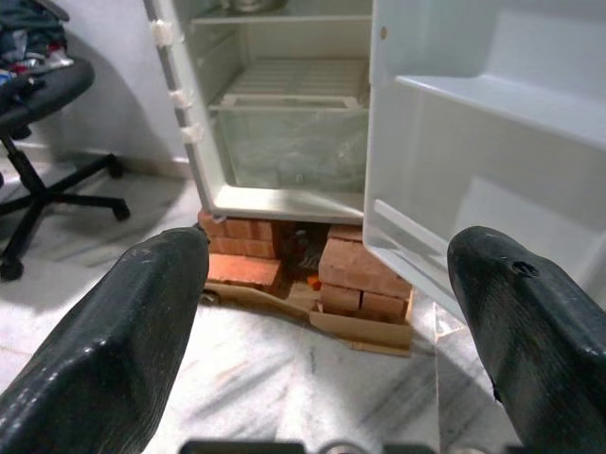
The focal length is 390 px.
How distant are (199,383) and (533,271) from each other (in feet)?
2.914

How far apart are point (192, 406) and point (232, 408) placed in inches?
3.41

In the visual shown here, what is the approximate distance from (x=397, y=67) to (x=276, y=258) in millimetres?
623

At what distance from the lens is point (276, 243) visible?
100.1cm

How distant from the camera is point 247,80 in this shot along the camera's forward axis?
879 millimetres

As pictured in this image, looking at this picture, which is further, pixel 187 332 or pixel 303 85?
pixel 303 85

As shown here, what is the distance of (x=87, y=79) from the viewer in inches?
43.71

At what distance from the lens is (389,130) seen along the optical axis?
56.0cm

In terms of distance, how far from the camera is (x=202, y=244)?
0.099 metres

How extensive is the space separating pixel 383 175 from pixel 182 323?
0.561 meters

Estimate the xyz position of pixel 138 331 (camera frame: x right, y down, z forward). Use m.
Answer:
(-0.027, 0.017, 0.061)

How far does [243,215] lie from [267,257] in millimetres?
154

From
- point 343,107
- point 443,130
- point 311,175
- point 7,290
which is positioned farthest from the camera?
point 7,290

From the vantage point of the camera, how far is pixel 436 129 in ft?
1.696

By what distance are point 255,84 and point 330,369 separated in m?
0.662

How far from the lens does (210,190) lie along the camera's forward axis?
0.897 meters

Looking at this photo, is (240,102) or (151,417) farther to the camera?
(240,102)

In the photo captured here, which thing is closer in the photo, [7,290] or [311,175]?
[311,175]

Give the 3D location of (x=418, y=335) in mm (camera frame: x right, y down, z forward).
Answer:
(268, 255, 900)

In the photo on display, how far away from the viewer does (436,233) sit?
63.1cm

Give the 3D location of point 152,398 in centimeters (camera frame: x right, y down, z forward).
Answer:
(-2.8, 3.1, 6.9)

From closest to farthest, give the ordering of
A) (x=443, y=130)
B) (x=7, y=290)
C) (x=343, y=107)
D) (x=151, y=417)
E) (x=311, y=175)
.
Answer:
1. (x=151, y=417)
2. (x=443, y=130)
3. (x=343, y=107)
4. (x=311, y=175)
5. (x=7, y=290)

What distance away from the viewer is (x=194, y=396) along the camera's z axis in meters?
0.824
